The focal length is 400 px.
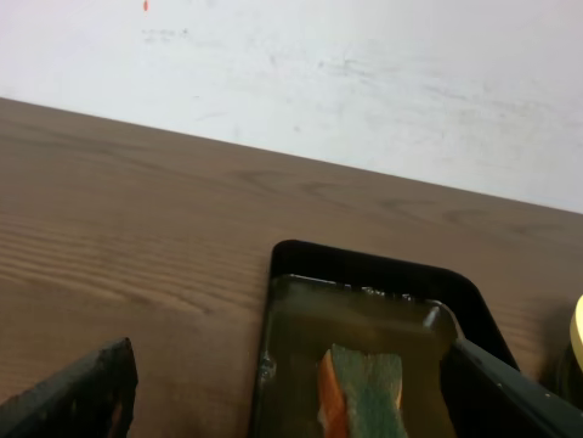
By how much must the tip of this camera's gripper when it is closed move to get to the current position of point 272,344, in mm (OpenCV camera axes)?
(-13, 61, 204)

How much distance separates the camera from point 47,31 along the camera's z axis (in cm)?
51.7

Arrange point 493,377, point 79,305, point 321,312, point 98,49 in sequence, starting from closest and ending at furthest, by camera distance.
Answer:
1. point 493,377
2. point 79,305
3. point 321,312
4. point 98,49

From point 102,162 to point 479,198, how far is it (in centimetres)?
54.2

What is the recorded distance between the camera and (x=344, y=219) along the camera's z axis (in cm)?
48.1

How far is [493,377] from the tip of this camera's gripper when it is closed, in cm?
4.5

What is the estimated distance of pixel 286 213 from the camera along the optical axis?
1.524ft

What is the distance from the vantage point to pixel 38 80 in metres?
0.551

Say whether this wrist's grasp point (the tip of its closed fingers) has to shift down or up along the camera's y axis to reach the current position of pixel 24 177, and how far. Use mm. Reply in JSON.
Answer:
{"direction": "up", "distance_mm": 79}

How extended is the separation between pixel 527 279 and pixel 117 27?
0.598m

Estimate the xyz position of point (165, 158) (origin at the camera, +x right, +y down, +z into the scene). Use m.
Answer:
(-0.165, -0.079, 0.516)

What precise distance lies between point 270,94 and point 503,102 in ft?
1.079

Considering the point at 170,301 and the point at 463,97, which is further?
the point at 463,97

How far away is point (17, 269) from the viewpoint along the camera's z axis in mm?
311

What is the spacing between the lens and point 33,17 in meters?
0.509

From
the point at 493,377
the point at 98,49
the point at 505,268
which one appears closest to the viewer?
the point at 493,377

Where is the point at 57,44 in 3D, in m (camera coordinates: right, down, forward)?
(-0.315, -0.235, 0.525)

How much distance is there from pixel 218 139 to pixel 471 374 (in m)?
0.551

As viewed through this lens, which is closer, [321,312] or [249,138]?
[321,312]

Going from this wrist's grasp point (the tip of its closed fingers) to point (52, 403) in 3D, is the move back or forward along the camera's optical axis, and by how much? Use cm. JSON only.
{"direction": "back", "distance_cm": 3.1}

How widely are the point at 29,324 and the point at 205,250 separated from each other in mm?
153

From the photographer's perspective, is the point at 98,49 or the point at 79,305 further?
the point at 98,49

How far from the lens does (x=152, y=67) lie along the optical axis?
537 mm

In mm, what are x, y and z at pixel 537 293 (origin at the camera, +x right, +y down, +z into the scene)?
(273, 83, 436)

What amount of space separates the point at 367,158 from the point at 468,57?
18.9 cm

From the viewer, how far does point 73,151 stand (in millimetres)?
482

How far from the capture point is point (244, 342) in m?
0.299
